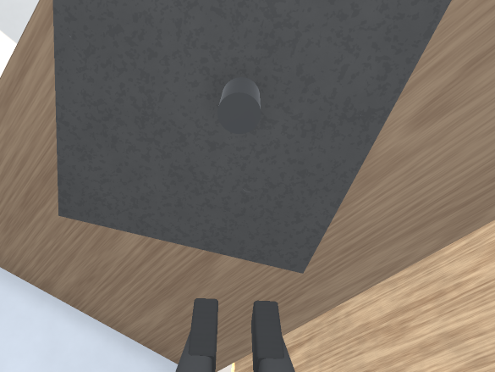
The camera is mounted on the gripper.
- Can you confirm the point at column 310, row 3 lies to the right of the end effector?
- yes
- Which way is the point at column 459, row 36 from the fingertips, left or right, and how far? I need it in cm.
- 25.3 cm to the right
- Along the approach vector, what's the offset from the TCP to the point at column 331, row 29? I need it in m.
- about 0.318 m
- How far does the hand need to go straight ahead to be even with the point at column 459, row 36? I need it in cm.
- about 31.3 cm
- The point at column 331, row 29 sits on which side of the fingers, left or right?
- right
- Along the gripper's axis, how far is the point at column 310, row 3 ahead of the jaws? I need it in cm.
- about 32.0 cm
